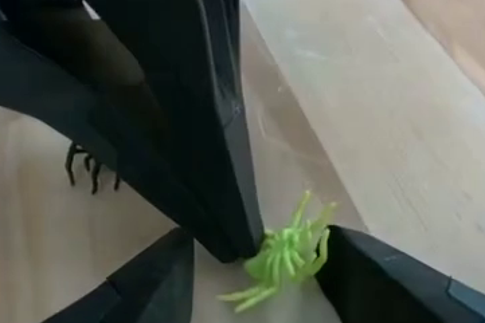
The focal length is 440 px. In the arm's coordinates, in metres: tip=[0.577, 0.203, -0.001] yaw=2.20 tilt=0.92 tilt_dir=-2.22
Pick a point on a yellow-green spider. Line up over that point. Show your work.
Yellow-green spider: at (284, 257)
Spot straight below the gripper: (273, 249)
Error right in the picture ≈ 0.004 m
Error up in the picture ≈ -0.004 m
Picture right, in the arm's axes = (cos(yaw), sin(yaw)) = (cos(2.20), sin(2.20)) = (-0.589, 0.808)
Picture up, in the arm's axes = (-sin(yaw), cos(yaw)) = (-0.808, -0.589)
Move = error right × picture right + error up × picture up = 0.004 × (-0.589, 0.808) + (-0.004) × (-0.808, -0.589) = (0.001, 0.006) m
New position = tip + move = (0.577, 0.203) + (0.001, 0.006) = (0.578, 0.209) m
Distance to move = √(0.001² + 0.006²) = 0.006 m
Lined up before the move (within 0.02 m)? 0.006 < 0.02, so yes
